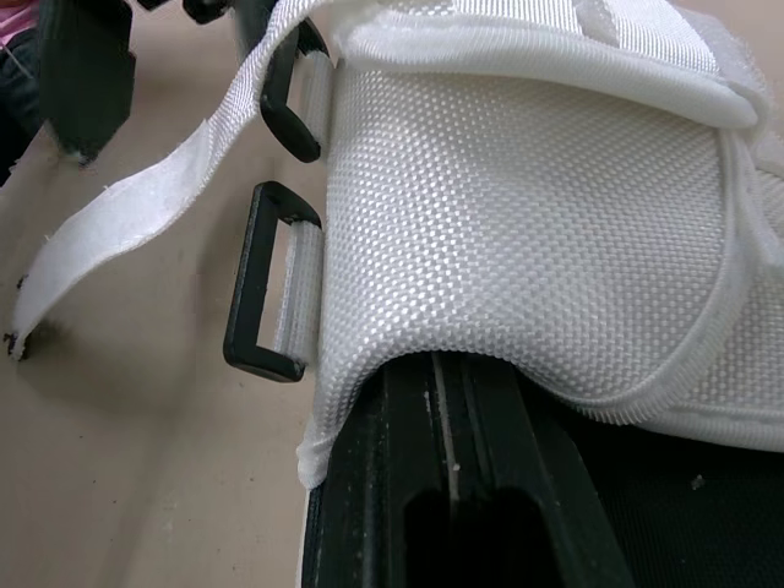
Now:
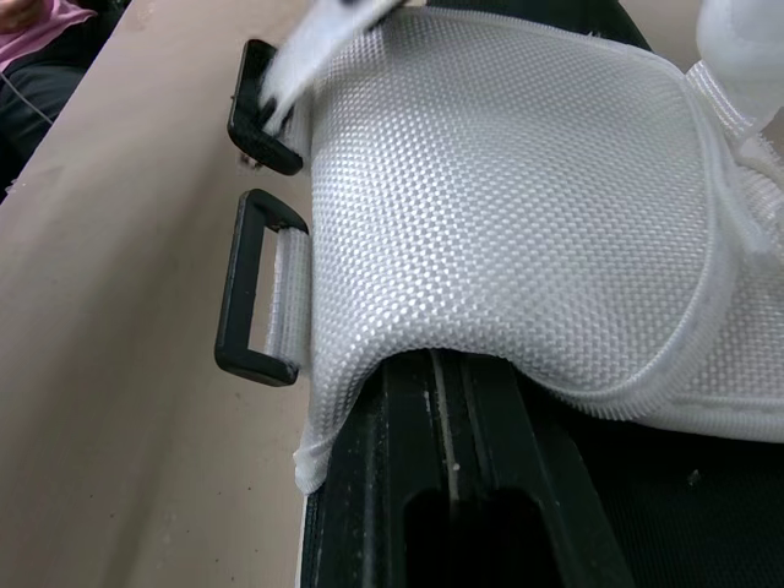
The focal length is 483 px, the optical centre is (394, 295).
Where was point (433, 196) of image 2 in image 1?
[448, 195]
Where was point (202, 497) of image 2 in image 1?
[204, 487]
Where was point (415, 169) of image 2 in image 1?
[431, 165]
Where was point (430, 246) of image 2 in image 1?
[444, 250]
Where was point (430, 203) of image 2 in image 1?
[445, 203]
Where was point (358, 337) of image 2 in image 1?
[366, 340]
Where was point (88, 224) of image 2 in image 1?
hidden
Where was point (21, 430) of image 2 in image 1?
[23, 415]
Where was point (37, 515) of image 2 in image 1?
[39, 500]
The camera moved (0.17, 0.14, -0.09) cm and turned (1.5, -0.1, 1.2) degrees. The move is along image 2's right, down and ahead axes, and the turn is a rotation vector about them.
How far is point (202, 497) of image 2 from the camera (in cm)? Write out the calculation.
Match in image 1: (204, 487)
Lens distortion: small
Corrected for the turn = (204, 487) rotated by (-1.5, 0.1, -1.2) degrees = (207, 506)
Shift in y = 506 - 497 = 9 px, too small to triangulate
Estimated depth ≈ 11.4 cm
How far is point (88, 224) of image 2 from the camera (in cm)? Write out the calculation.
Match in image 1: hidden, so can't triangulate
Estimated depth ≈ 18.6 cm
